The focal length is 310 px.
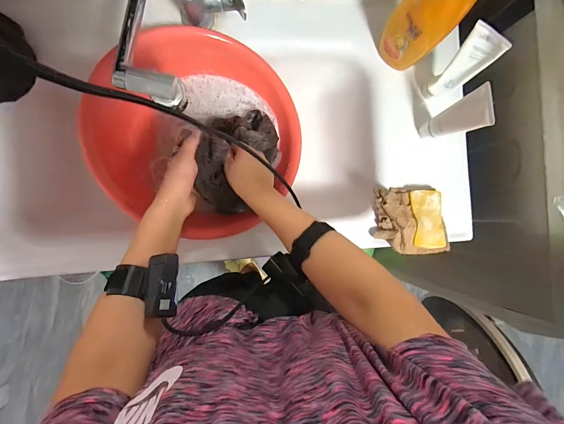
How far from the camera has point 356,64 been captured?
58.7cm

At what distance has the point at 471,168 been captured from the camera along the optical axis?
67.2cm

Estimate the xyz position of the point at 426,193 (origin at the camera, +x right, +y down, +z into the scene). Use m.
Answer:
(0.265, -0.035, 0.564)

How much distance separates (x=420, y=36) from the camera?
0.49 m

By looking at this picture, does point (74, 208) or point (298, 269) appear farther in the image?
point (74, 208)

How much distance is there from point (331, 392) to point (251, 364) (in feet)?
0.32

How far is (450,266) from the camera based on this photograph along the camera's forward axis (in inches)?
33.94

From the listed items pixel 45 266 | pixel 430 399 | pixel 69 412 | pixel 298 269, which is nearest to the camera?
pixel 430 399

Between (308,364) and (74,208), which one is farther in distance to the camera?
(74,208)

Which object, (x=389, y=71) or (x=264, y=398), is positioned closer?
(x=264, y=398)

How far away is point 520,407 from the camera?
20.7 centimetres

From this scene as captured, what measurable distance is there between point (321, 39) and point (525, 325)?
0.68 meters

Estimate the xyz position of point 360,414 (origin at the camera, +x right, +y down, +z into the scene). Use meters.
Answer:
(0.059, 0.151, 0.229)

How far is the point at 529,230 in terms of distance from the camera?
559mm

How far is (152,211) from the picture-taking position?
39.1 cm

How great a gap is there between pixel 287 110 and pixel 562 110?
1.479ft

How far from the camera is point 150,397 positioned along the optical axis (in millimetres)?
277

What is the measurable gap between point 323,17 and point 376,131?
0.23 meters

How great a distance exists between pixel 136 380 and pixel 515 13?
0.82 metres

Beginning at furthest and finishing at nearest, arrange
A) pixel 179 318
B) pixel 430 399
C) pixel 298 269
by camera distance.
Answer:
pixel 179 318 → pixel 298 269 → pixel 430 399

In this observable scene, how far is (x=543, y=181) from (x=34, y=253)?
34.26 inches

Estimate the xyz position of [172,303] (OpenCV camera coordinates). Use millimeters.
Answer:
(-124, 104, 349)

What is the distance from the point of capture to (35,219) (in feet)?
1.79
